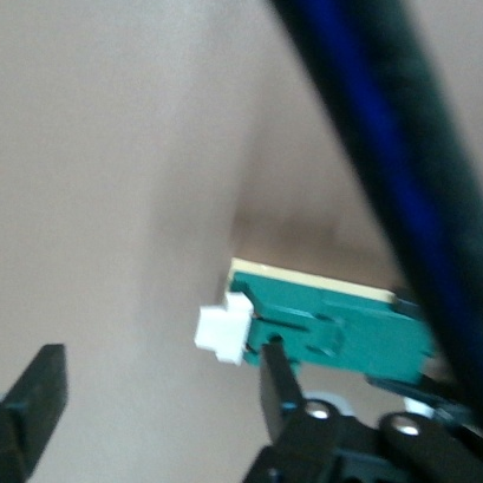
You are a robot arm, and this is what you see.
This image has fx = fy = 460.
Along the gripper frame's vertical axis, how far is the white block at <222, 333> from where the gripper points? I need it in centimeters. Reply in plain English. The up/down offset of the white block at <222, 333> from the tool axis, in the gripper's frame, is 2.5 cm down.
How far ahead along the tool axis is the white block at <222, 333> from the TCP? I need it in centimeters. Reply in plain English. The white block at <222, 333> lies ahead of the gripper tips, along the gripper axis, by 8.9 cm.
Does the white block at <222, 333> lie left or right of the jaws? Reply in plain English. To bring the tool in line with the white block at <222, 333>, nudge it right.
